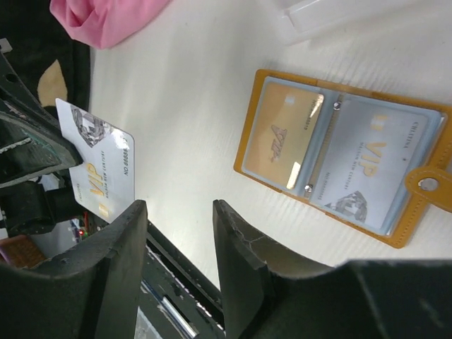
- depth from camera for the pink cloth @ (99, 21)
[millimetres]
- About 438 mm.
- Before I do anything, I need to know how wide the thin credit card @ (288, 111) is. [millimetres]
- About 55 mm.
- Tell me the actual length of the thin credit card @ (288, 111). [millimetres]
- About 88 mm.
